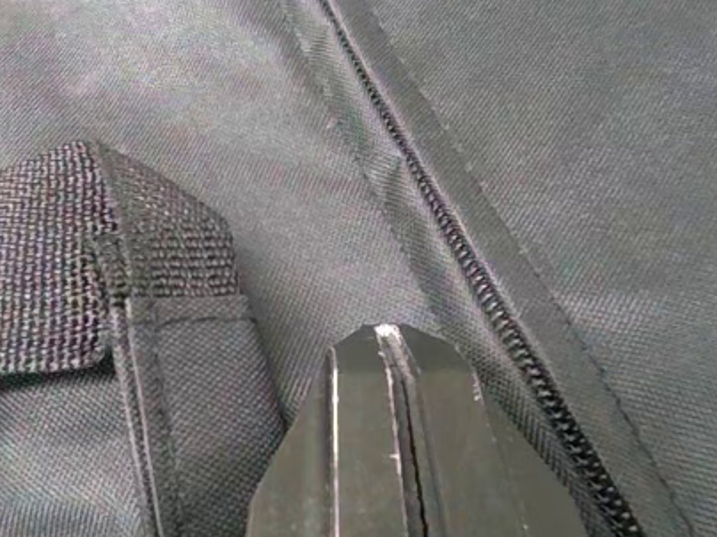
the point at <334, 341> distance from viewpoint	10.2 centimetres
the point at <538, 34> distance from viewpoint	12.3 centimetres
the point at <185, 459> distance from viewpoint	8.4 centimetres
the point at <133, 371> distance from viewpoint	8.8 centimetres
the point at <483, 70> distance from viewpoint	12.1 centimetres
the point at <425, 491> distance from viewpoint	6.3 centimetres
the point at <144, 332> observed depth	9.0 centimetres
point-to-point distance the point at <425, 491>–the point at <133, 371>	4.3 centimetres
